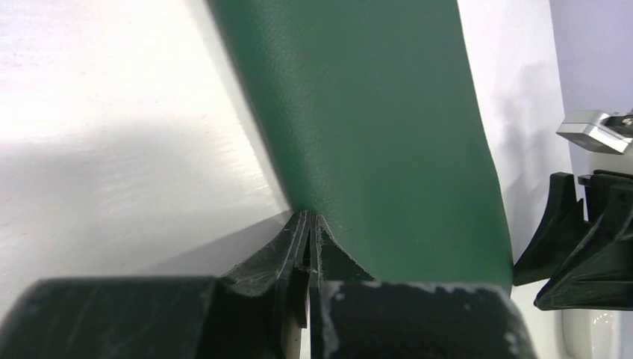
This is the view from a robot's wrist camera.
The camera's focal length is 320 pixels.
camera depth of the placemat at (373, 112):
19 centimetres.
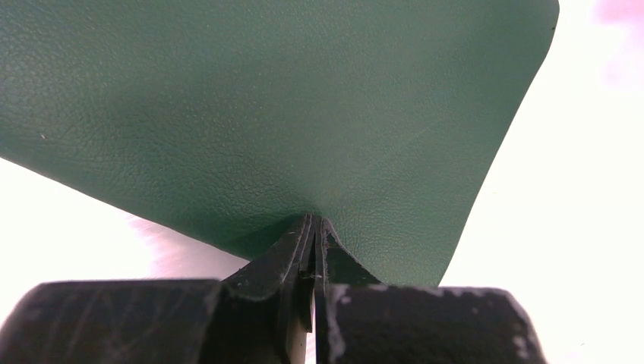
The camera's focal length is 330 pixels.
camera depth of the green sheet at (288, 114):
14 centimetres.
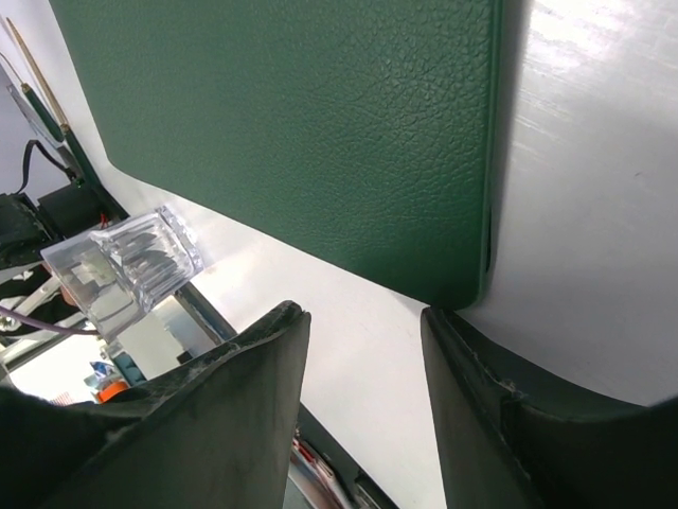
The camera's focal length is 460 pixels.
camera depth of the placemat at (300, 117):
14 centimetres.
